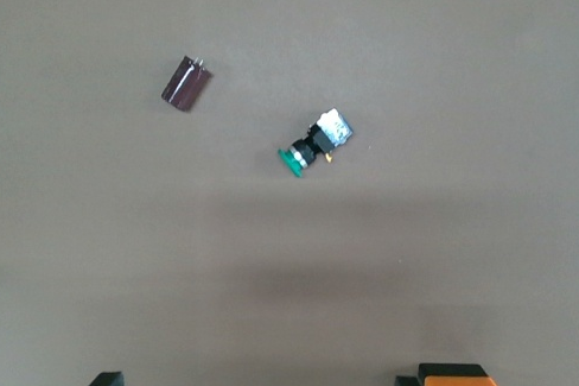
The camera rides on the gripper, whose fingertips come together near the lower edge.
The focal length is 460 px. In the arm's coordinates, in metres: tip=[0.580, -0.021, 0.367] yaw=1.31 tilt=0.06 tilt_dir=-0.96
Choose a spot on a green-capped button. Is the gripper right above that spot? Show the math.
Green-capped button: pixel (315, 145)
Spot straight below the gripper: (292, 219)
Gap right in the picture ≈ 0.024 m
Gap up in the picture ≈ 0.083 m
Picture right, in the arm's axes = (cos(yaw), sin(yaw)) = (cos(1.31), sin(1.31)) = (0.258, 0.966)
Picture up, in the arm's axes = (-sin(yaw), cos(yaw)) = (-0.966, 0.258)
Move = gap right * picture right + gap up * picture up = 0.024 * (0.258, 0.966) + 0.083 * (-0.966, 0.258) = (-0.074, 0.045) m
Target = tip + move = (0.580, -0.021) + (-0.074, 0.045) = (0.506, 0.024) m
Distance to move = sqrt((-0.074)^2 + 0.045^2) = 0.087 m
Lined up (within 0.02 m)? 0.087 >= 0.02, so no
